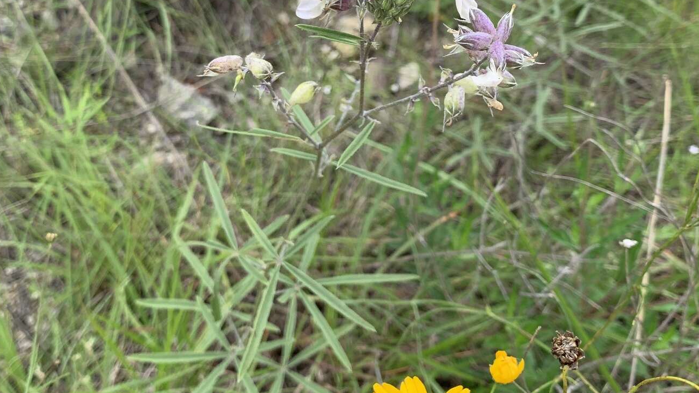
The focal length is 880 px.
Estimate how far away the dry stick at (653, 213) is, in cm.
41.1
